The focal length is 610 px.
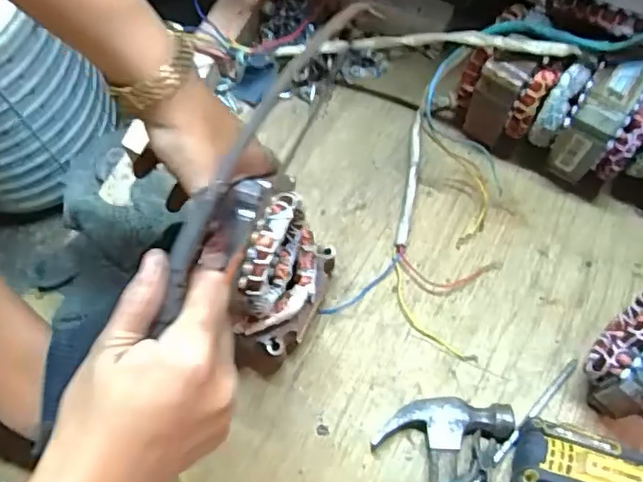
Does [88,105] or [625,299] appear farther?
[88,105]

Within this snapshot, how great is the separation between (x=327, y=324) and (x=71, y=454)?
11.08 inches

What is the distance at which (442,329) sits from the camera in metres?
0.523

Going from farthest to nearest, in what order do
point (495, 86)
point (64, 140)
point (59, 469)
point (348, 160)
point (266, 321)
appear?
point (64, 140)
point (348, 160)
point (495, 86)
point (266, 321)
point (59, 469)

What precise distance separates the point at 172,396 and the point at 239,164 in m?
0.148

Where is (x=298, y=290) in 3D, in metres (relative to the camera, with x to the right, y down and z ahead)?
(-0.017, 0.038, 0.465)

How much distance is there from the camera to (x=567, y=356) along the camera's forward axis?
50.9 cm

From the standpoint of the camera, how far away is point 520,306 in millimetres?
527

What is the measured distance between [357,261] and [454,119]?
0.595 ft

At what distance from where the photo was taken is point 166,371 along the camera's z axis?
0.933 feet

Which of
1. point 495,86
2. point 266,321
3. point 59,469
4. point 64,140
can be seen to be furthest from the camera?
point 64,140

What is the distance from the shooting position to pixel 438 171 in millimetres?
581

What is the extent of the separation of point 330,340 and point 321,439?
0.268ft

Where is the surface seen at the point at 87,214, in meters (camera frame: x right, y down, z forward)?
(-0.209, -0.024, 0.544)

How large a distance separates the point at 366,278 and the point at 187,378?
276 mm

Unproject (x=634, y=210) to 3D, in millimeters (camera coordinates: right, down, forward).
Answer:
(291, -28, 563)

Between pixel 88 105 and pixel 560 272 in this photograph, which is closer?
pixel 560 272

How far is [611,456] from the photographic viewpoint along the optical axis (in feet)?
1.409

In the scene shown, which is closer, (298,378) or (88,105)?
(298,378)

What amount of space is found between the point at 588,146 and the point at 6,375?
0.473 meters

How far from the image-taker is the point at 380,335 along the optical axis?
525 mm

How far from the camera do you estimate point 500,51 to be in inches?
20.12

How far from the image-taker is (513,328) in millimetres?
521
